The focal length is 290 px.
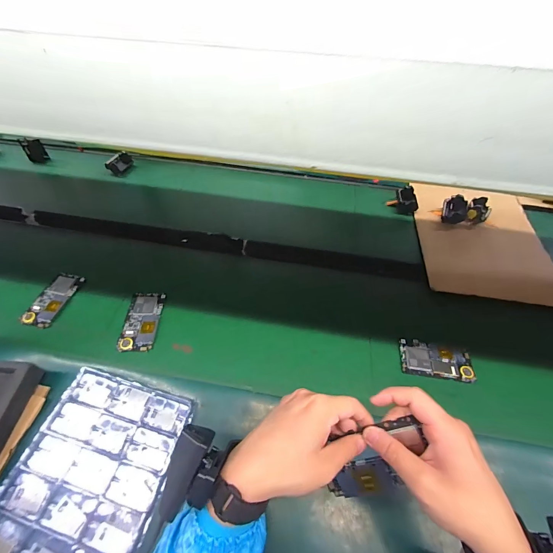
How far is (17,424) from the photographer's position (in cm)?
43.4

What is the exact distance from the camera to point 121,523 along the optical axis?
0.376m

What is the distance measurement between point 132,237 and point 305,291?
1.427 ft

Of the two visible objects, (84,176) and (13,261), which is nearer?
(13,261)

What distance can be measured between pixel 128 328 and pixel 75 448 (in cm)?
19.9

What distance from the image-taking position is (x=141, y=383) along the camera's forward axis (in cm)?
47.3

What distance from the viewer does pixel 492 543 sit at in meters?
0.233

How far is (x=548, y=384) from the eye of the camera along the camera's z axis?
1.931 feet

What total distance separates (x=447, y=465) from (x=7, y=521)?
542 millimetres

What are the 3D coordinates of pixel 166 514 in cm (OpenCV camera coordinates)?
(-9.5, 20.6, 24.9)

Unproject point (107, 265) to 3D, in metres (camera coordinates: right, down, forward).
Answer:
(-0.389, -0.026, 0.662)

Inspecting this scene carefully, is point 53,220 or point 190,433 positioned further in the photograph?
point 53,220

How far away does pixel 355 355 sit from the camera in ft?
1.733

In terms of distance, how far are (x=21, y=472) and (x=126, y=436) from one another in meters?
0.139

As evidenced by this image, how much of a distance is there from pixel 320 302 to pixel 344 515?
1.259 feet

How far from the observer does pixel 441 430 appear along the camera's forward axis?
26.1 cm

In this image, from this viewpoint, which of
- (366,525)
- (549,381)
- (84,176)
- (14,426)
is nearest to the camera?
(366,525)

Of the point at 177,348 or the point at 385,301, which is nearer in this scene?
the point at 177,348

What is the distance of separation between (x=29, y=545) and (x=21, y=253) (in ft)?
1.856

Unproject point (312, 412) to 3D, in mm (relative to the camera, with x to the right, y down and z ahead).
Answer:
(34, 130, 276)

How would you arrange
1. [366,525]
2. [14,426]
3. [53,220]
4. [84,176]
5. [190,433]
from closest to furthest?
[190,433] < [366,525] < [14,426] < [53,220] < [84,176]

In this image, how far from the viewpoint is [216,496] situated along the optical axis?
0.248 m

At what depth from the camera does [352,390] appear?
0.502 meters
